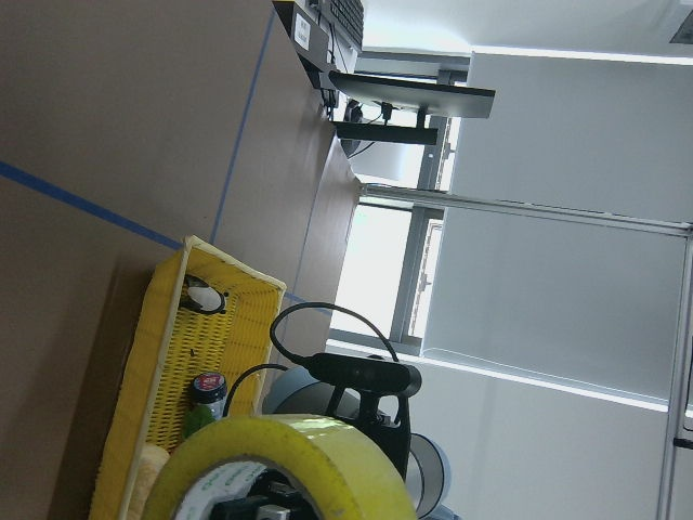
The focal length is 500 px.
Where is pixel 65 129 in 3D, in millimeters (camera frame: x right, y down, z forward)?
(-237, -112, 424)

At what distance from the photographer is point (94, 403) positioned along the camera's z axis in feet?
1.693

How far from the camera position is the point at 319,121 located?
3.460 ft

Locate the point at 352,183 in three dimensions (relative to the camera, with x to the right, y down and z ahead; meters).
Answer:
(0.016, -0.218, 1.397)

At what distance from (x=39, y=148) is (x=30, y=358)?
0.176m

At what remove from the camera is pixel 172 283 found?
52.4cm

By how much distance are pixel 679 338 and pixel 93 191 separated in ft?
4.493

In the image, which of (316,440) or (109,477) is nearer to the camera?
(316,440)

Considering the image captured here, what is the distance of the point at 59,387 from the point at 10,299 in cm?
10.8

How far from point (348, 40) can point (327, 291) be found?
69.0 centimetres

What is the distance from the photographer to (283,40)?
0.812 m

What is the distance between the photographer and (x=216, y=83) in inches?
25.19

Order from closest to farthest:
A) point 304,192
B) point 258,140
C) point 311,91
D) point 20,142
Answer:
point 20,142, point 258,140, point 311,91, point 304,192

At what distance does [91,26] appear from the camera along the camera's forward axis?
0.431 metres

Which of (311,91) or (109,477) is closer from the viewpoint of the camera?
(109,477)

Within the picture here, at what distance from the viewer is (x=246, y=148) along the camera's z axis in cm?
75.3

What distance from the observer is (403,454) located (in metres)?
0.366

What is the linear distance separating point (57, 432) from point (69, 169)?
24.6 centimetres

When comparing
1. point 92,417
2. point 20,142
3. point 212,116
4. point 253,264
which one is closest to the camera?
point 20,142

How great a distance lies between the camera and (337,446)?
7.97 inches

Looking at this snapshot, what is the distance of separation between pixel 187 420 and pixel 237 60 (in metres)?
0.497

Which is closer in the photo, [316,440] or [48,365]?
[316,440]

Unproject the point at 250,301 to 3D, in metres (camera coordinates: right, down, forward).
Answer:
(-0.149, 0.062, 0.779)
